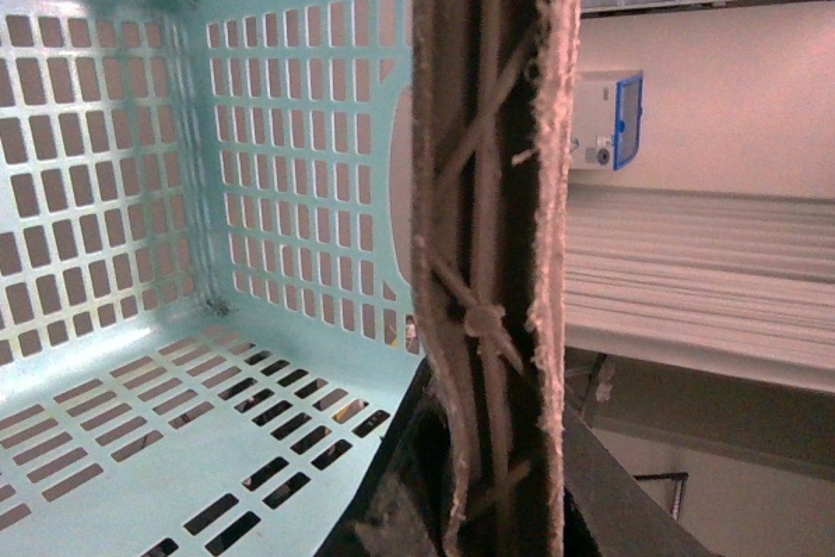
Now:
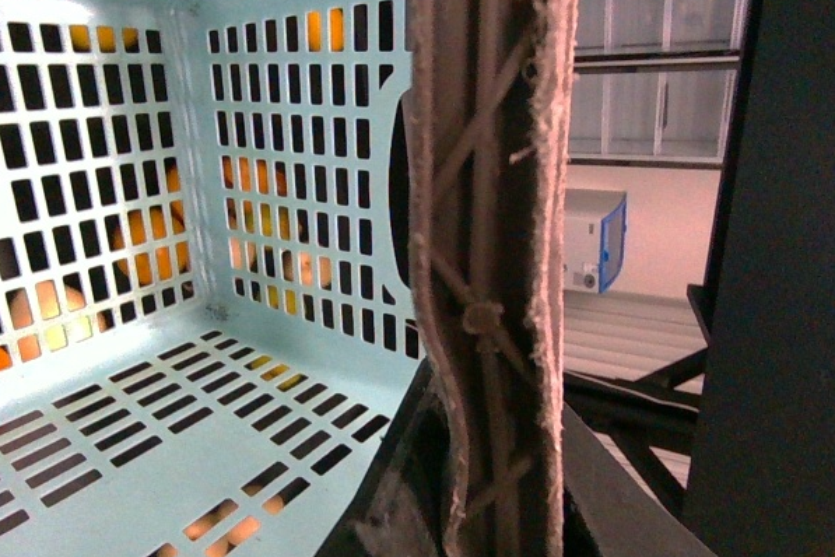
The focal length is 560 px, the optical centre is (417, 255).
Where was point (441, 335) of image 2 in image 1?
moved
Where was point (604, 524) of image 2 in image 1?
on the gripper
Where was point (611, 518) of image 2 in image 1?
on the gripper
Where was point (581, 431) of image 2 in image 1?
on the gripper
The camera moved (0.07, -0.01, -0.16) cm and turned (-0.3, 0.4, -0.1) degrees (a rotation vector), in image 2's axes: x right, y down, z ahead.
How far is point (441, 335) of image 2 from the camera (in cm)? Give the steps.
In image 1: it moved, so can't triangulate
Depth ≈ 6.9 cm
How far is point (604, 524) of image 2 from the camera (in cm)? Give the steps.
In image 1: it moves with the camera, so can't triangulate
Depth ≈ 6.4 cm
